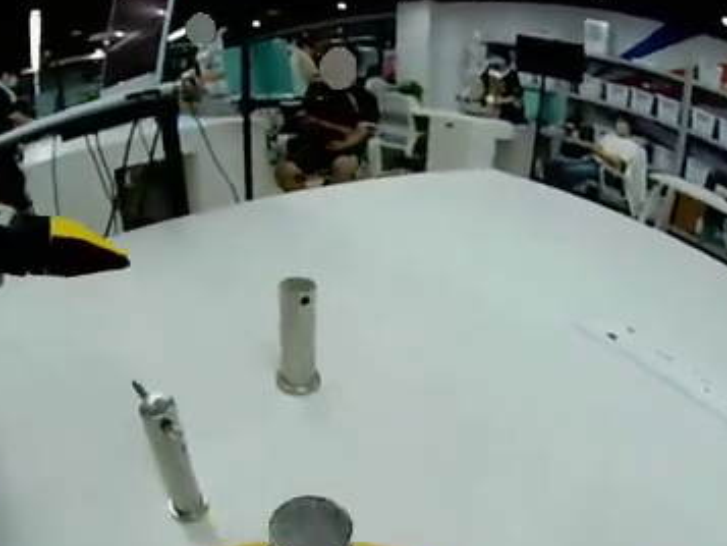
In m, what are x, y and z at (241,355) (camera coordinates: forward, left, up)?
(0.267, 0.078, -0.052)

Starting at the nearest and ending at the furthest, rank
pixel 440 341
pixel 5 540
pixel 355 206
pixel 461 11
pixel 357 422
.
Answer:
pixel 5 540, pixel 357 422, pixel 440 341, pixel 355 206, pixel 461 11

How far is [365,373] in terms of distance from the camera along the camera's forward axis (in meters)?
0.258

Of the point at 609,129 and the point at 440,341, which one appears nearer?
the point at 440,341

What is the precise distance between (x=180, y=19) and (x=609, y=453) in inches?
25.72

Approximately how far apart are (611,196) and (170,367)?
4.311 meters

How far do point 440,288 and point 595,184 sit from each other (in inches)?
160.25

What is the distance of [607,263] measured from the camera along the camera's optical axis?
49.8 cm

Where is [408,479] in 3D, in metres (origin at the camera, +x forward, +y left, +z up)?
(0.186, -0.024, -0.095)

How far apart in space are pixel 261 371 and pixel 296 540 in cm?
17.5

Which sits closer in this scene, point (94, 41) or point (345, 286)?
point (345, 286)

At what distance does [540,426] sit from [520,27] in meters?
6.012

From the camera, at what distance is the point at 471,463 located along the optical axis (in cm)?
19.8

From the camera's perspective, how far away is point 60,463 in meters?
0.165

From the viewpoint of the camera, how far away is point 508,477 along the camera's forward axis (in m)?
0.190

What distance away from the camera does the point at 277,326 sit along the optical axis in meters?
0.300

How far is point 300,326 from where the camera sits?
222 mm

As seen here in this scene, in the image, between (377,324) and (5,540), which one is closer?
(5,540)

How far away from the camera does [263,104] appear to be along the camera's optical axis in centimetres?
169.5

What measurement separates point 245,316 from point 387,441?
0.153 meters

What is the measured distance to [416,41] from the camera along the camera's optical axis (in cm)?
549.4

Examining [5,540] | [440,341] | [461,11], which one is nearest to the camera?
[5,540]

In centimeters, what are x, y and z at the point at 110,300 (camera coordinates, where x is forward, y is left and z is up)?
(32.2, 21.2, -1.7)
